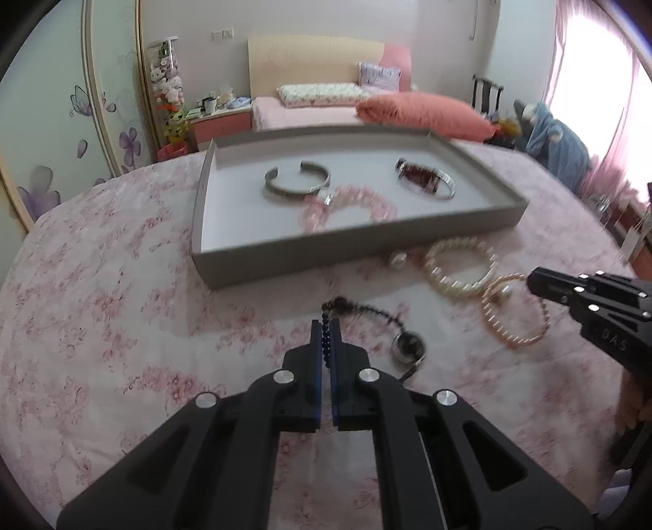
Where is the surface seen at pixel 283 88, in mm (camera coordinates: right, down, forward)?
(-319, -1373, 1565)

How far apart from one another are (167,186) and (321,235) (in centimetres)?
23.2

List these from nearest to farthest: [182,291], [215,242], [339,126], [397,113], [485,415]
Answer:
[485,415] → [182,291] → [215,242] → [339,126] → [397,113]

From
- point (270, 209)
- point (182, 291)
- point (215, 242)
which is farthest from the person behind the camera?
point (270, 209)

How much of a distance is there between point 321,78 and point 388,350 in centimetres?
226.1

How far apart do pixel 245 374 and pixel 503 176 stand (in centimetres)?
45.9

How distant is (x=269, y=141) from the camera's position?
0.285 m

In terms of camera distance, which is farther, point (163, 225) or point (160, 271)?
point (163, 225)

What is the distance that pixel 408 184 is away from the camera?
260 mm

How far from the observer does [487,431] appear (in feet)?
0.147

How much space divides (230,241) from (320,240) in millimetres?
80

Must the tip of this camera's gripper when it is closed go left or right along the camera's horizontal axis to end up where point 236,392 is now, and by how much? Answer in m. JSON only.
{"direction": "left", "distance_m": 0.048}

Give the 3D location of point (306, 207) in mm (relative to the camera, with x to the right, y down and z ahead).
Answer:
(-17, -53, 221)

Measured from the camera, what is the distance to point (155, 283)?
159mm

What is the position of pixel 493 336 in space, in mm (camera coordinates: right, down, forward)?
(119, 50, 143)

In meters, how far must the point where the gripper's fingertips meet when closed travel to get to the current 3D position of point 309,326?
0.019

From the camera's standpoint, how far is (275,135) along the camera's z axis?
0.932 ft

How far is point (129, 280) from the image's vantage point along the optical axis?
15.8cm

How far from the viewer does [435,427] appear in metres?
0.056

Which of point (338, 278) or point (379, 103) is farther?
point (379, 103)

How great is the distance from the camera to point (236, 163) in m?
0.276

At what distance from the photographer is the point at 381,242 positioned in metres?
0.174

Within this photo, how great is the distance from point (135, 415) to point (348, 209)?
22.9 centimetres

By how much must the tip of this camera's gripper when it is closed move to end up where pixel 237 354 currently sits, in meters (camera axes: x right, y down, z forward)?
(-0.050, 0.016, 0.001)

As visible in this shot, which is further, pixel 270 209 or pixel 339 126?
pixel 339 126

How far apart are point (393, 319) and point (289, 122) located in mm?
1425

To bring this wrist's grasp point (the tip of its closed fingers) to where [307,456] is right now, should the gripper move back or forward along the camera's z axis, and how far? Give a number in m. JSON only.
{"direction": "back", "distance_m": 0.034}
